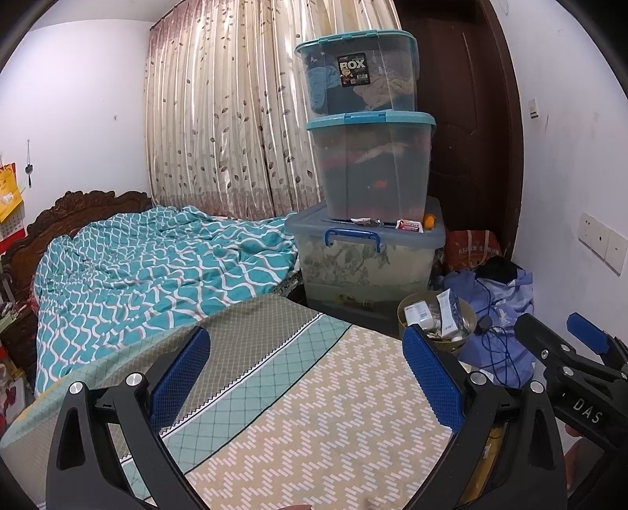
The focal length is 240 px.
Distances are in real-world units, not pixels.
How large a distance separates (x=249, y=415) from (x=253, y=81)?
1.621 metres

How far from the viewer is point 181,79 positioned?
1357mm

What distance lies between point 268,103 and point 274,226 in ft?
2.694

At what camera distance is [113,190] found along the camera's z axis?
1642 millimetres

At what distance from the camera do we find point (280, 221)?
1025mm

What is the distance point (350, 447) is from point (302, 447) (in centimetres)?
6.8

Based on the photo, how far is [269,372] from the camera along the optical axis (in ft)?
1.356

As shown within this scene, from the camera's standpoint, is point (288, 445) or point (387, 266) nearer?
point (288, 445)

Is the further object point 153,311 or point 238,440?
point 153,311

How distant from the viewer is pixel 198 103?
54.50 inches

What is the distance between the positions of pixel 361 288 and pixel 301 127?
994 millimetres

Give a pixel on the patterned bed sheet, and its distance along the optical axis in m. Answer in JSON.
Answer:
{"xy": [314, 412], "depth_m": 0.325}

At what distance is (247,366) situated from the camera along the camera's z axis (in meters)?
0.432

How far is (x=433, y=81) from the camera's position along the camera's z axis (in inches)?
38.69

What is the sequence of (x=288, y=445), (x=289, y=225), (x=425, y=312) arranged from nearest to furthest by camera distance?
(x=288, y=445) < (x=425, y=312) < (x=289, y=225)

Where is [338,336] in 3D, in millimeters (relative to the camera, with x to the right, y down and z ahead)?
(64, 151, 489)

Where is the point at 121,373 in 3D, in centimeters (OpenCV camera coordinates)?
(-42.8, 24.8, 38.5)

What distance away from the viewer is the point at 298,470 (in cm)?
23.1
